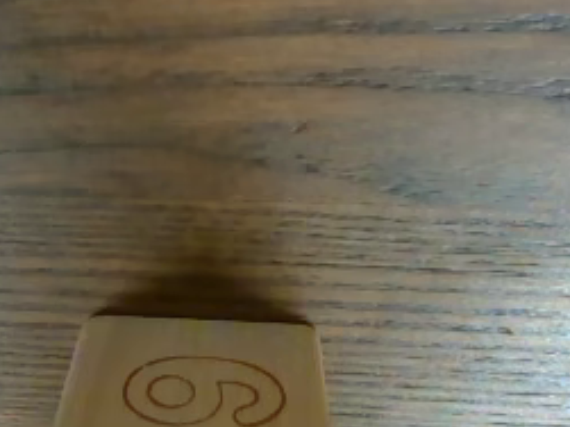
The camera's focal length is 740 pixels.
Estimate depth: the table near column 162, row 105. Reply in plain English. Seen from the camera, the table near column 162, row 105 lies at a depth of 79 millimetres.
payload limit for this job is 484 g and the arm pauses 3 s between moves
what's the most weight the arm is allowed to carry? the payload limit is 484 g.
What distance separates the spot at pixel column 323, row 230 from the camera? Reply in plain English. The spot at pixel column 323, row 230 appears at a camera distance of 88 millimetres.
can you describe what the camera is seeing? a brown wood-grain surface fills most of the view, with a brighter patch toward the right. a pale wooden-looking piece with a curled outline on it pokes in from the bottom edge, with a dark shadow just beyond it.
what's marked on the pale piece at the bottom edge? an outlined, curled digit like a 6 or 9
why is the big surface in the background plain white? it isn't, it's brown with wood grain
